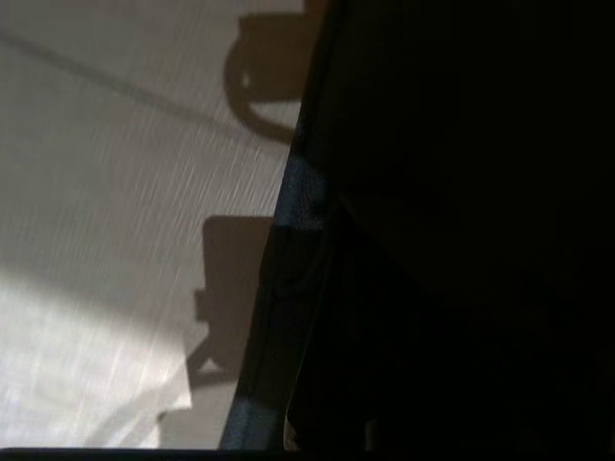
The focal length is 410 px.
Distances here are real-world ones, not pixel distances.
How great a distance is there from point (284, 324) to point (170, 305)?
0.036m

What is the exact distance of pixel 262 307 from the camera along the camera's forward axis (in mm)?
130

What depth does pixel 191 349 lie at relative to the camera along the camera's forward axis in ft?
0.445

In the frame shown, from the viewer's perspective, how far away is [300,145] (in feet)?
0.375

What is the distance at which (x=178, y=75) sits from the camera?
4.62 inches

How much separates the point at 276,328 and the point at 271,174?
4.7cm

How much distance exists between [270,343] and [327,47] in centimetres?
8.9

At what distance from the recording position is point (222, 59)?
116mm

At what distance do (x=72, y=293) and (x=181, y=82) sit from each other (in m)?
0.074

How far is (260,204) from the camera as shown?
12.3cm

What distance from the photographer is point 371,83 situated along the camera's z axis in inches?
3.93

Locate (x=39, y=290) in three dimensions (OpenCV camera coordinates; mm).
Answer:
(-84, 19, 136)

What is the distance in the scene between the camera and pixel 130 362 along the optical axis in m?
0.138

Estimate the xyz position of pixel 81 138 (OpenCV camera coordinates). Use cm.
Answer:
(-6.5, -2.7, 12.4)

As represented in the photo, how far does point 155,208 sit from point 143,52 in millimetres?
43

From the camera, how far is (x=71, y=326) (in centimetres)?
13.7

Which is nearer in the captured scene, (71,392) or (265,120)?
(265,120)

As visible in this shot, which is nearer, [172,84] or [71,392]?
[172,84]

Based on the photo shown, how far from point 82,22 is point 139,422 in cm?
12.4

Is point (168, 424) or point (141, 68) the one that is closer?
point (141, 68)

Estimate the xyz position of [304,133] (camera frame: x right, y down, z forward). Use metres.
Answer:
(-0.001, -0.026, 0.113)
